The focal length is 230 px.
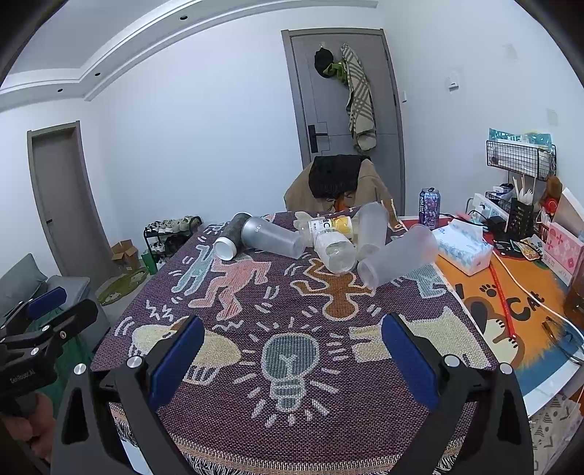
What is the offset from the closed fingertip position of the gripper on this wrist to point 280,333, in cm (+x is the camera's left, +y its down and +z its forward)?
(1.9, 8.9, 19.5)

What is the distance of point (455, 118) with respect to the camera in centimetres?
82.0

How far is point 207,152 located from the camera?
1773 millimetres

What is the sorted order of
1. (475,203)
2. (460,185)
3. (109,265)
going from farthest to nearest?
(109,265)
(460,185)
(475,203)

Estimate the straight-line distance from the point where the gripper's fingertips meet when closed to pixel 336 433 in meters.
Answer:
0.170

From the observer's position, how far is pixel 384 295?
1.193 feet

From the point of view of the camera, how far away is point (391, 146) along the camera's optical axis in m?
1.644

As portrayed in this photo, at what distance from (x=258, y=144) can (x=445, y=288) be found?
1.793m

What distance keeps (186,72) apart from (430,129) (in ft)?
6.835

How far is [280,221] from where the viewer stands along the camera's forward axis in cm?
69.8

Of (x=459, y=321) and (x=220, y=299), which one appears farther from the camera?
(x=220, y=299)

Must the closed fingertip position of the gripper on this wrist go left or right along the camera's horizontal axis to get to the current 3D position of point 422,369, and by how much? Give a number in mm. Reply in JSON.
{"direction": "right", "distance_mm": 49}

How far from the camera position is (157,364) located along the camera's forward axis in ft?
0.220

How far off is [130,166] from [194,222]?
104.2 centimetres

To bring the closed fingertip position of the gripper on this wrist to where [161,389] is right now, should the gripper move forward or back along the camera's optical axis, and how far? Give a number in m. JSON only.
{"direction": "back", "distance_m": 0.067}

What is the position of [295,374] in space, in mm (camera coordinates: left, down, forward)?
(-4, 159, 257)

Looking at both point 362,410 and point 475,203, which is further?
point 475,203

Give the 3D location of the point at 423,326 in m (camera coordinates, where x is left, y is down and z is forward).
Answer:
(-0.195, 0.113, 0.279)

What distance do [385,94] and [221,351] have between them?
6.736ft

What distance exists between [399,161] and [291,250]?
1.699m

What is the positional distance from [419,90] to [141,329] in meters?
1.875

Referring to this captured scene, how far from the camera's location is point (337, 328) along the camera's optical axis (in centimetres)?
31.4

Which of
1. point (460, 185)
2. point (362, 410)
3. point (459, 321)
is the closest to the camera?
point (362, 410)

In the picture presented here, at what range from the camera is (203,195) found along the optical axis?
1958 millimetres

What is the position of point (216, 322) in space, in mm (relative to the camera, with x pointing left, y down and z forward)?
(132, 125, 362)

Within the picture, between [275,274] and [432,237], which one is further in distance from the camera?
[275,274]

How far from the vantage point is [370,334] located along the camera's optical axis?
29.1 centimetres
